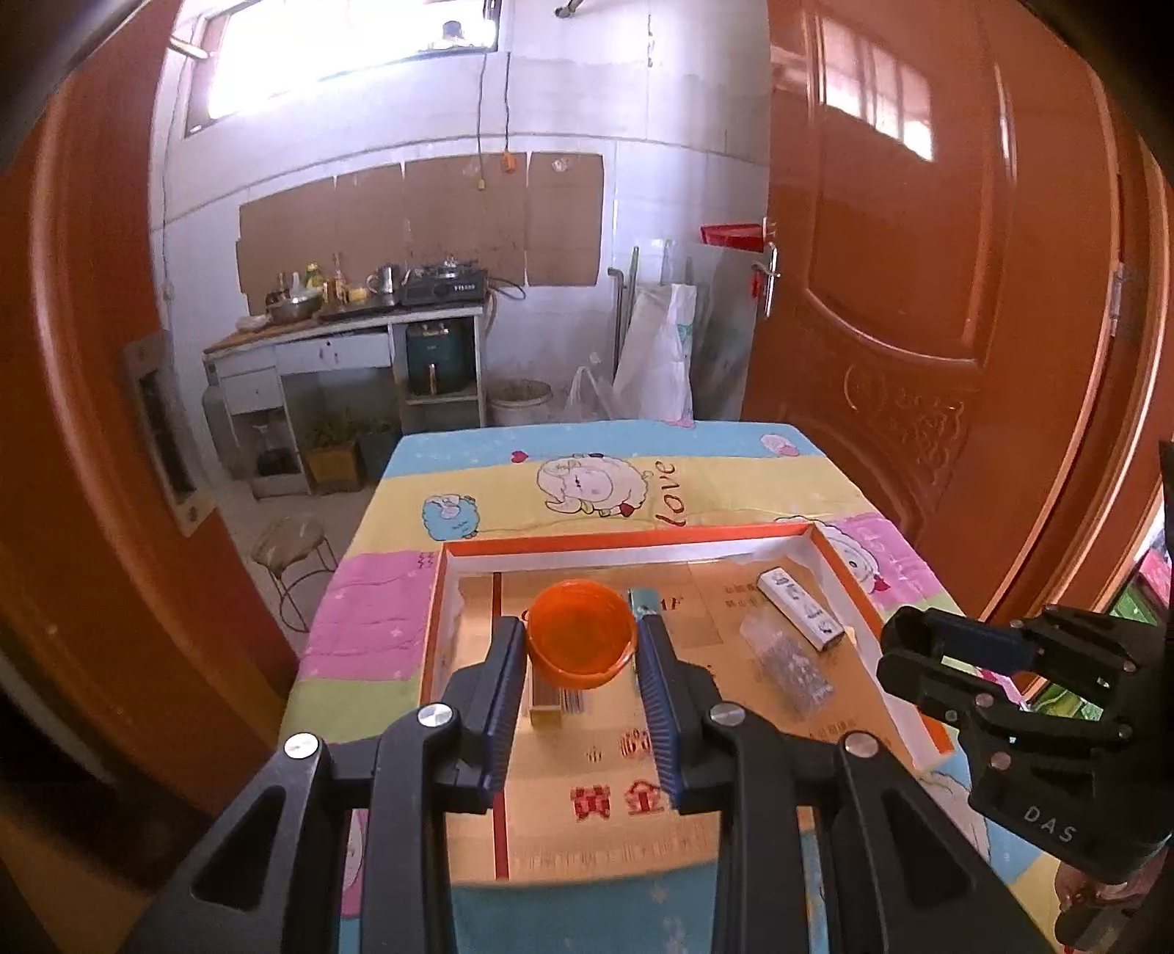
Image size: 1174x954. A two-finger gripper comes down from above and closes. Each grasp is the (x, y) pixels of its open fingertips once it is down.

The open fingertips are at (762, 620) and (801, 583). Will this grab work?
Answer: Yes

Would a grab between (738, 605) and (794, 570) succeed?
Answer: Yes

